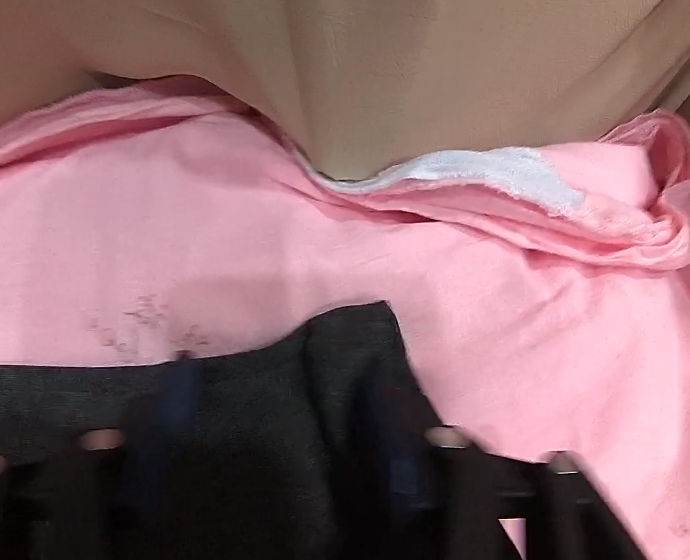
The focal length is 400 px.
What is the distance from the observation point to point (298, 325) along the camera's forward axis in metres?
0.135

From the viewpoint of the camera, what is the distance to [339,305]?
0.142 m

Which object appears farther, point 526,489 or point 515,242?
point 515,242

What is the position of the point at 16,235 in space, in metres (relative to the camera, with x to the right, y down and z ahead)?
(-0.140, -0.018, 0.132)

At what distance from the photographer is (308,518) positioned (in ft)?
0.337

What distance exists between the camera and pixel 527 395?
13.2cm

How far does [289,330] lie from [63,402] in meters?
0.082

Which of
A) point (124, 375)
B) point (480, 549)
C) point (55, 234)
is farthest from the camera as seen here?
point (55, 234)

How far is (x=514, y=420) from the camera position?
0.127m

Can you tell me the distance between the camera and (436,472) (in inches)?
2.83

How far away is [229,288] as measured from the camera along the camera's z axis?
0.453 feet

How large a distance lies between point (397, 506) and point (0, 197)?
20.2 cm

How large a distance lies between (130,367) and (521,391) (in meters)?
0.135

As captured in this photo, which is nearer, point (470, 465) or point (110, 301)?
point (470, 465)

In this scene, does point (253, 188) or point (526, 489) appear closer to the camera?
point (526, 489)

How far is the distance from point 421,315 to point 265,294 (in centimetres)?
5.6

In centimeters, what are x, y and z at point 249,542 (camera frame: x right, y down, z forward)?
(-2.3, 7.3, 9.2)

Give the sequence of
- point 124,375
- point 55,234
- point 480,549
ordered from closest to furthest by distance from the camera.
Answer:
1. point 480,549
2. point 124,375
3. point 55,234

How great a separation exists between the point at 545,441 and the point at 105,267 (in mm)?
175

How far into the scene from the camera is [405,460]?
0.074 m

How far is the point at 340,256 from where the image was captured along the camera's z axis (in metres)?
0.150

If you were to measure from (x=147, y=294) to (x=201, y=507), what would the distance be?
0.253 feet

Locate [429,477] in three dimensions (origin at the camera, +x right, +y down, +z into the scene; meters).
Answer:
(0.017, 0.037, 0.070)
